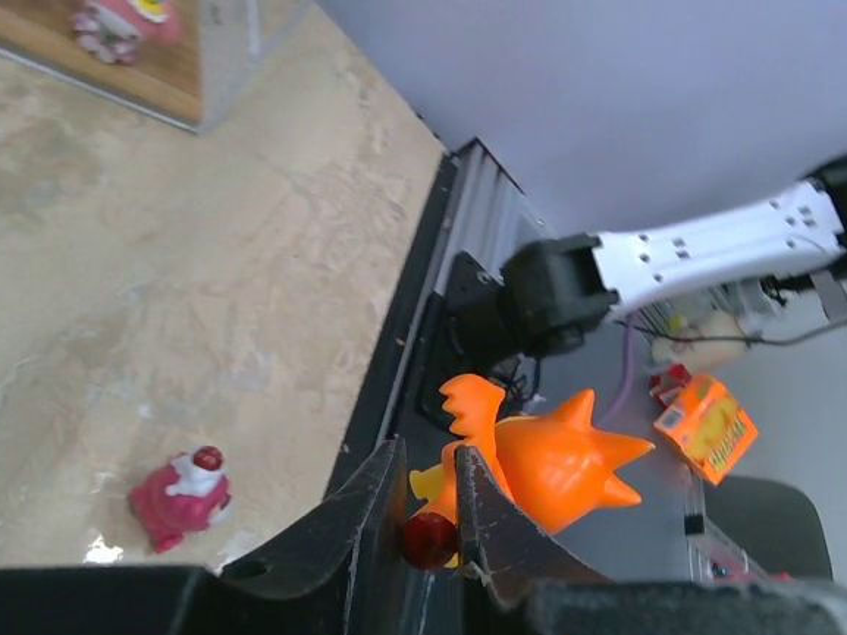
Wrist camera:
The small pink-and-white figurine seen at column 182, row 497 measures 0.036 metres across.
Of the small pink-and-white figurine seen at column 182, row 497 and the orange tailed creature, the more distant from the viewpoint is the small pink-and-white figurine.
